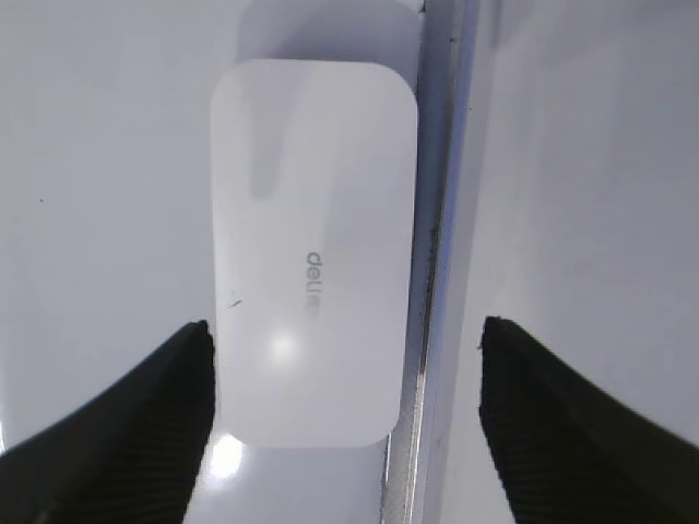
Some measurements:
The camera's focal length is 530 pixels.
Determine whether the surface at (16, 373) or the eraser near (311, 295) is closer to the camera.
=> The eraser near (311, 295).
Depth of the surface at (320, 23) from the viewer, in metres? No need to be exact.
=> 0.18 m.
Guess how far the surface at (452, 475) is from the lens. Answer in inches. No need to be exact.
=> 9 in.
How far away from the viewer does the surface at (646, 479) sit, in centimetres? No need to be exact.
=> 6 cm.
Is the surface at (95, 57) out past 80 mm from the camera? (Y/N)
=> Y.
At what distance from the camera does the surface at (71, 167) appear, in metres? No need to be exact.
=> 0.19 m.
